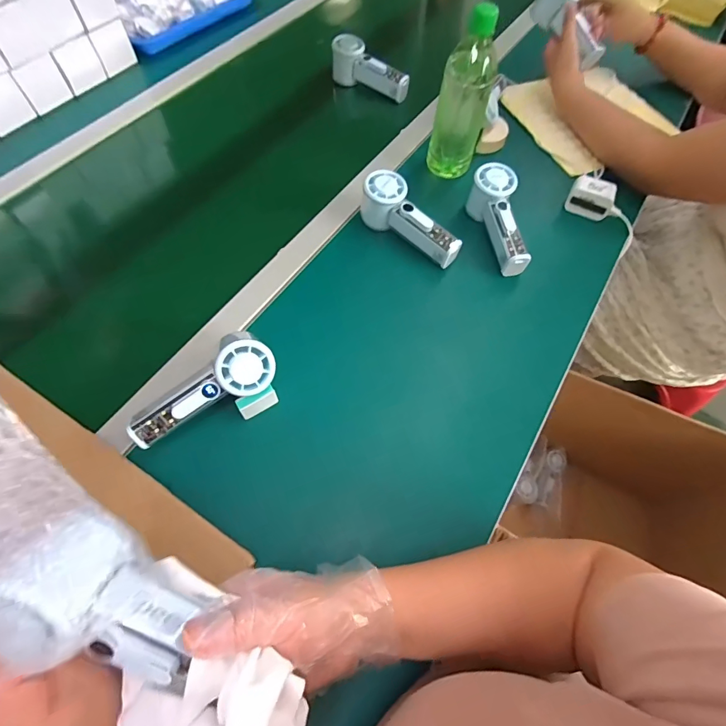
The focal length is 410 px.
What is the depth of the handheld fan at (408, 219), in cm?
55.3
